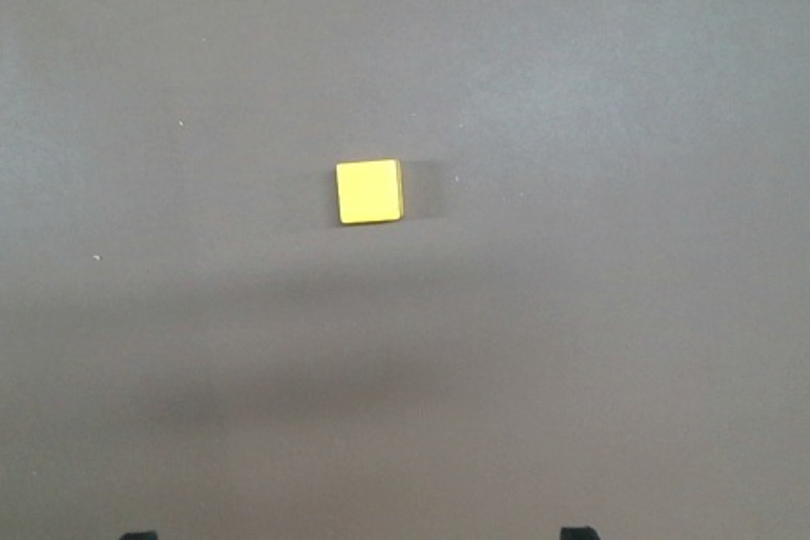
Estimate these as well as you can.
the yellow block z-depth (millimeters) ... 585
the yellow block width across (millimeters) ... 55
